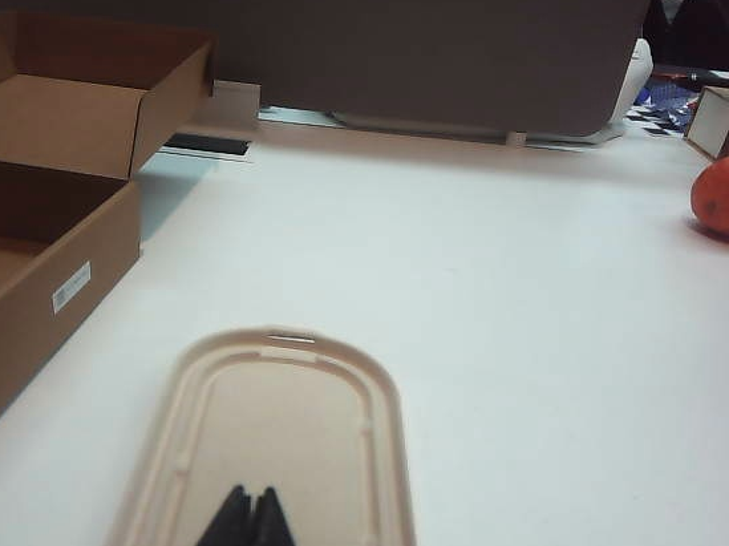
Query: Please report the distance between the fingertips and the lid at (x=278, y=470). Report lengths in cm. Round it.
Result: 20
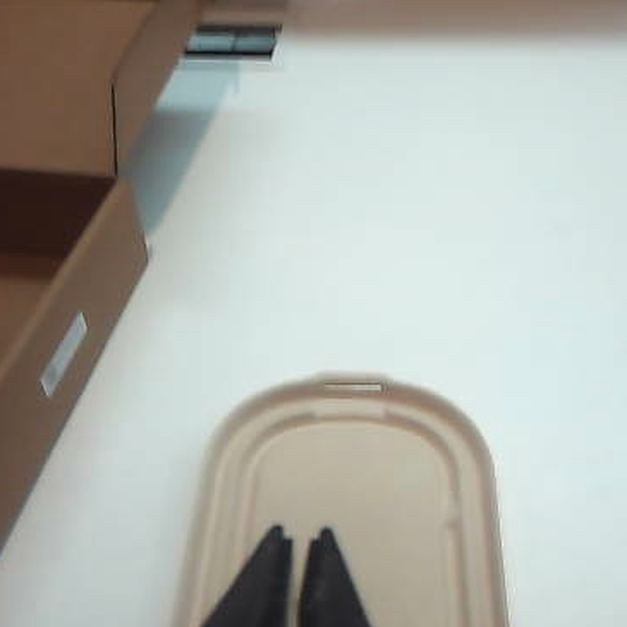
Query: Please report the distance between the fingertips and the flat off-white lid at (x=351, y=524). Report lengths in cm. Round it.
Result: 24
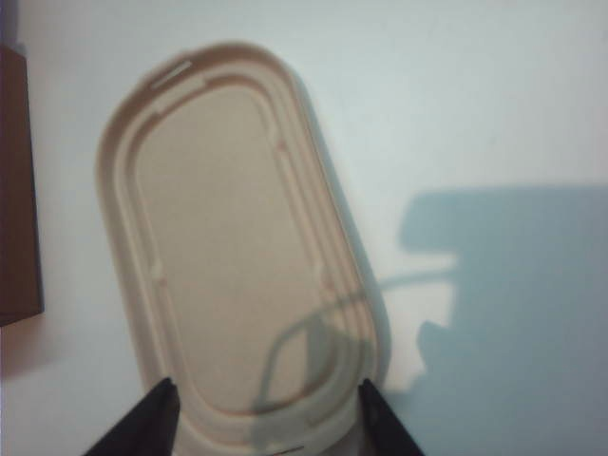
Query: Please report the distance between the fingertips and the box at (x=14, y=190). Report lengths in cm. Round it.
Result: 25
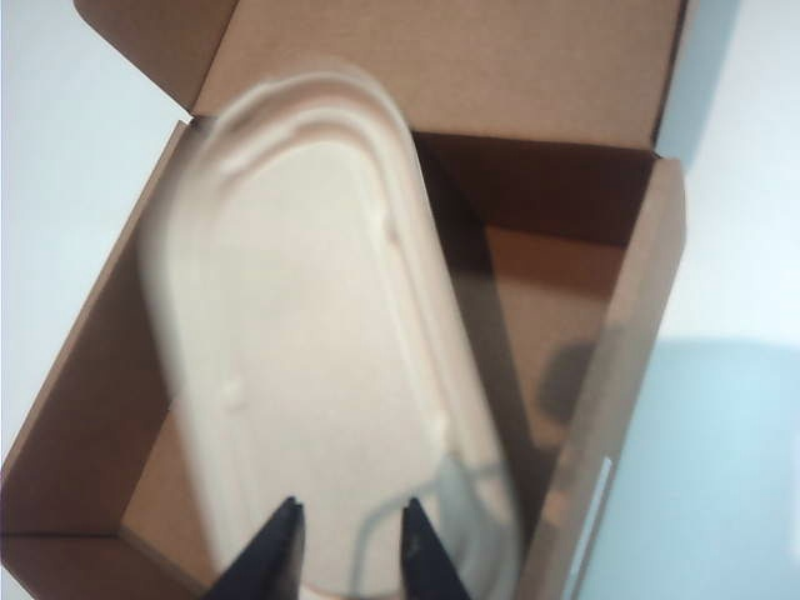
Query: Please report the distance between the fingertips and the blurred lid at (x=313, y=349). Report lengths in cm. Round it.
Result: 11
